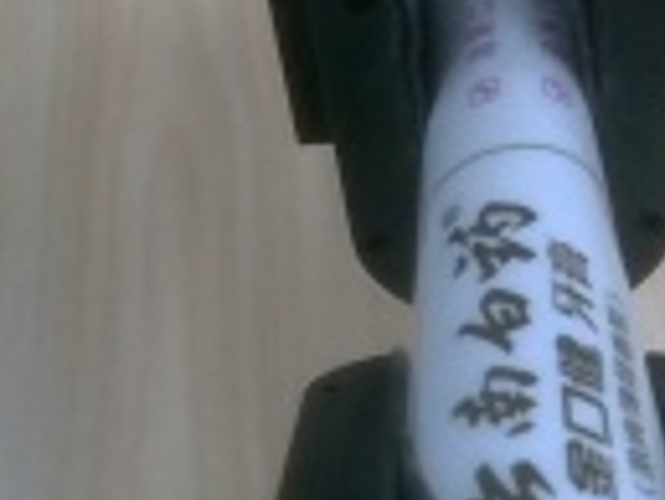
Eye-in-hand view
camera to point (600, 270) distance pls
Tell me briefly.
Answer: The estimated depth of point (600, 270) from the camera is 0.079 m.
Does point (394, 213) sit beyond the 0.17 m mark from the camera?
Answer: no
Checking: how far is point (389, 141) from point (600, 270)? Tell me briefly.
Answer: A straight line from point (389, 141) to point (600, 270) would be 0.021 m long.
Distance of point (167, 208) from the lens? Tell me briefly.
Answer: Looking through the camera, point (167, 208) is about 0.208 m away.
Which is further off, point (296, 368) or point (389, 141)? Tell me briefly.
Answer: Of point (296, 368) and point (389, 141), the one farther from the camera is point (296, 368).
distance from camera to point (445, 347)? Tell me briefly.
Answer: Point (445, 347) is at a depth of 0.075 m.
